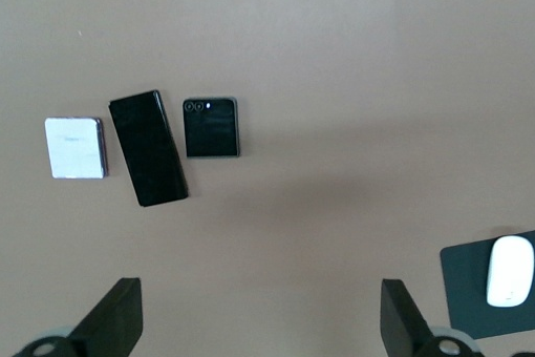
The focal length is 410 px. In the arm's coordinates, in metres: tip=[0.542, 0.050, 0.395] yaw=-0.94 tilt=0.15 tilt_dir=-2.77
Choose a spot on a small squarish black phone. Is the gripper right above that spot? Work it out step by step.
Small squarish black phone: at (211, 117)
Where the gripper would land: (290, 113)
Offset right in the image ~ -0.109 m
Offset up in the image ~ -0.003 m
Image right, in the arm's axes = (cos(yaw), sin(yaw)) = (cos(-0.94), sin(-0.94)) = (0.590, -0.808)
Image up, in the arm's axes = (-sin(yaw), cos(yaw)) = (0.808, 0.590)
Move = offset right * image right + offset up * image up = -0.109 * (0.590, -0.808) + (-0.003) * (0.808, 0.590) = (-0.067, 0.086) m
New position = tip + move = (0.542, 0.050) + (-0.067, 0.086) = (0.475, 0.136) m
Distance to move = sqrt((-0.067)**2 + 0.086**2) = 0.109 m
Lined up (within 0.02 m)? 0.109 >= 0.02, so no
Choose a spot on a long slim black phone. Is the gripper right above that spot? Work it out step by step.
Long slim black phone: at (138, 114)
Where the gripper would land: (290, 113)
Offset right in the image ~ -0.207 m
Offset up in the image ~ 0.001 m
Image right, in the arm's axes = (cos(yaw), sin(yaw)) = (cos(-0.94), sin(-0.94)) = (0.590, -0.808)
Image up, in the arm's axes = (-sin(yaw), cos(yaw)) = (0.808, 0.590)
Move = offset right * image right + offset up * image up = -0.207 * (0.590, -0.808) + 0.001 * (0.808, 0.590) = (-0.121, 0.168) m
New position = tip + move = (0.542, 0.050) + (-0.121, 0.168) = (0.421, 0.218) m
Distance to move = sqrt((-0.121)**2 + 0.168**2) = 0.207 m
Lined up (within 0.02 m)? 0.207 >= 0.02, so no
